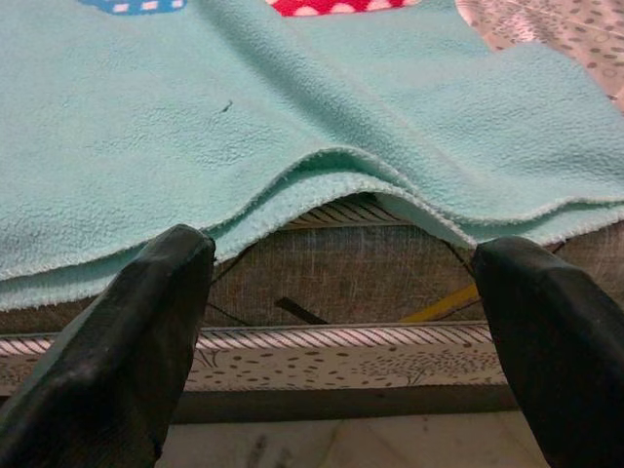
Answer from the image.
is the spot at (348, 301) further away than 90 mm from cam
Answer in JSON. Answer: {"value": true}
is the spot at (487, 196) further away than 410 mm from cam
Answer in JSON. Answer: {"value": false}
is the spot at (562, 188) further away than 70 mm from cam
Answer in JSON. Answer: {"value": true}
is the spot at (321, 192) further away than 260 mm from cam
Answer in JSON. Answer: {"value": false}
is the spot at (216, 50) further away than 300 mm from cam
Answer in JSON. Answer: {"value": false}
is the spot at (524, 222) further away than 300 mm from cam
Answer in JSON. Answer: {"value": false}
